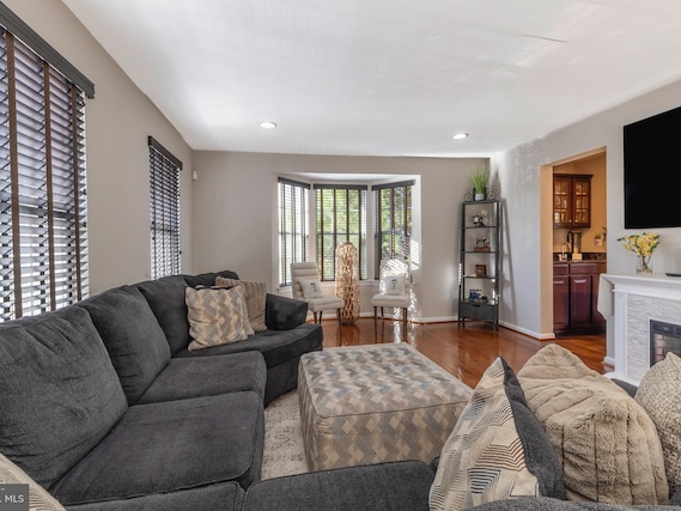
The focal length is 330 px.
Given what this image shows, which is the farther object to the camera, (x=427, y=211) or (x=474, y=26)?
(x=427, y=211)

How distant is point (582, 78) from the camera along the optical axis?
2692 mm

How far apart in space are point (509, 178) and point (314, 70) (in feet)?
11.3

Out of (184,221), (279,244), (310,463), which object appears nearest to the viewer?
(310,463)

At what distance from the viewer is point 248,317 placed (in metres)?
2.95

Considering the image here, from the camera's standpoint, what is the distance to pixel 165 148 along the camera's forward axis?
3317 millimetres

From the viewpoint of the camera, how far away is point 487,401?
0.83 meters

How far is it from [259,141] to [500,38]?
9.39 ft

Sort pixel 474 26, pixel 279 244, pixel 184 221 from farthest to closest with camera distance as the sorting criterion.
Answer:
pixel 279 244 → pixel 184 221 → pixel 474 26

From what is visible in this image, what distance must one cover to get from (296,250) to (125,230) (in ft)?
10.0

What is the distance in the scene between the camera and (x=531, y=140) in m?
4.27

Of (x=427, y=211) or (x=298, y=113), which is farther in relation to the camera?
(x=427, y=211)

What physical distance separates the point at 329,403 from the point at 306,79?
2302 millimetres

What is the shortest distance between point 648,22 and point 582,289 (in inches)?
130

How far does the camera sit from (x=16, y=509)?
0.55 meters

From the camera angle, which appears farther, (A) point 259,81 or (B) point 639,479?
(A) point 259,81

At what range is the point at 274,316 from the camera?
10.2 ft

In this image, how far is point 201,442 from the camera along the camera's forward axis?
1.22m

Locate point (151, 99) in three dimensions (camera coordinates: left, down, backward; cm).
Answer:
(169, -138, -290)

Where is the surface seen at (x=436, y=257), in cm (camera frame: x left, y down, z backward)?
(-145, 3, -513)

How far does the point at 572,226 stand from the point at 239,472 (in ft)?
17.7

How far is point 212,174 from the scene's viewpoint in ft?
14.8

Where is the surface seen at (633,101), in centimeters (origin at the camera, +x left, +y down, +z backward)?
(-263, -139, -308)
